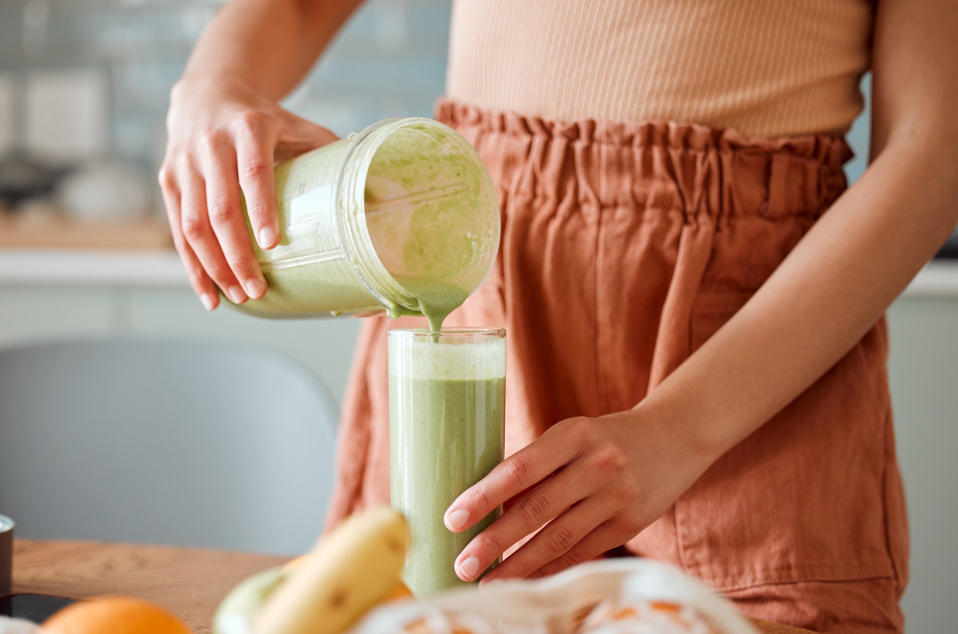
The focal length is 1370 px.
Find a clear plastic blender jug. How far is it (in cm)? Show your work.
Location: (378, 221)
Opposite edges: (237, 306), (486, 171)
Apparent size = √((486 − 237)² + (306 − 171)²) = 283 px
Physical size ≈ 16.6 cm
Depth = focal length × physical size ÷ apparent size = 1370 × 16.6 ÷ 283 = 80.4 cm
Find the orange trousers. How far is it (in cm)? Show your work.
Location: (641, 317)
Opposite edges: (449, 102), (899, 629)
Apparent size = √((899 − 449)² + (629 − 102)²) = 693 px
Physical size ≈ 48.7 cm
Depth = focal length × physical size ÷ apparent size = 1370 × 48.7 ÷ 693 = 96.3 cm
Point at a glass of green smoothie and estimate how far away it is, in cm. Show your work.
Location: (443, 438)
Opposite edges: (427, 595), (452, 328)
Apparent size = √((452 − 427)² + (595 − 328)²) = 268 px
Physical size ≈ 15.4 cm
Depth = focal length × physical size ÷ apparent size = 1370 × 15.4 ÷ 268 = 78.7 cm
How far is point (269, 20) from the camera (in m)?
1.067
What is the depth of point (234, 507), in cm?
129.4
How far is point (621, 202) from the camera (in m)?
0.958
